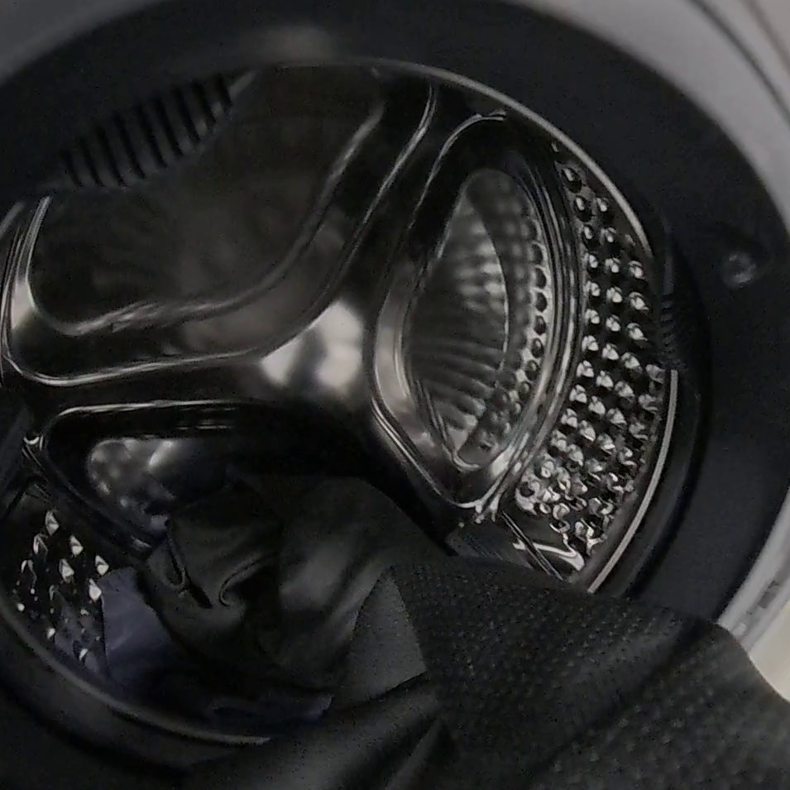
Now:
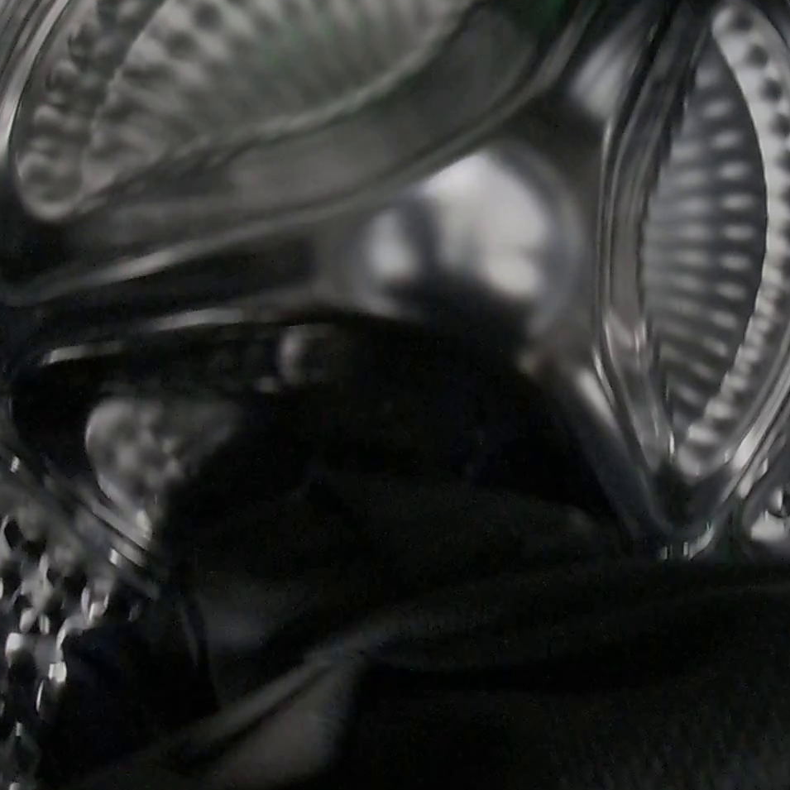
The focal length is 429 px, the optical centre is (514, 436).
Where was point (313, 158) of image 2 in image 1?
[229, 325]
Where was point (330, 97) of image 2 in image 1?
[234, 293]
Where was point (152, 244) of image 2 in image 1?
[134, 361]
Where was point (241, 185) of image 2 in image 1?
[193, 336]
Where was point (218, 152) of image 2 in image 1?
[171, 318]
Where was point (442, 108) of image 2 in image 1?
[288, 300]
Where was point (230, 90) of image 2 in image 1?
[182, 282]
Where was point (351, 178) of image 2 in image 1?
[247, 335]
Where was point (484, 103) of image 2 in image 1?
[308, 296]
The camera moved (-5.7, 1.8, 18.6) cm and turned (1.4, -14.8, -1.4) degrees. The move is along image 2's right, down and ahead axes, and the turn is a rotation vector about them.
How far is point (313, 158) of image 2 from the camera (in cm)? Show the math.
In image 1: (229, 325)
Lens distortion: too large to triangulate
Depth by eye ≈ 12.0 cm
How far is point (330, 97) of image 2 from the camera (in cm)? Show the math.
In image 1: (234, 293)
Lens distortion: too large to triangulate
Depth by eye ≈ 11.4 cm
